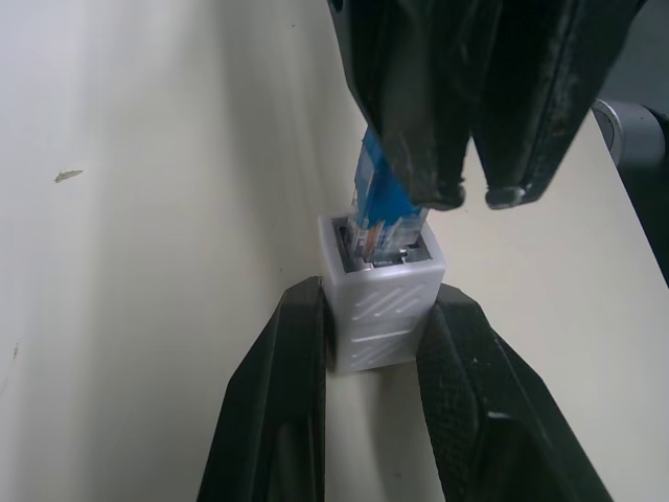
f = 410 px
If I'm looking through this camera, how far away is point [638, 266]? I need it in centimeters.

approx. 11.9 cm

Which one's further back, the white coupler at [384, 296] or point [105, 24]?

point [105, 24]

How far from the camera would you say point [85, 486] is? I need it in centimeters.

approx. 8.6 cm

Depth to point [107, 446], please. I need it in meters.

approx. 0.089 m

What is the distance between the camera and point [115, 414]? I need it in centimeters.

approx. 9.1 cm

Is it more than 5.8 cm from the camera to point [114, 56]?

yep

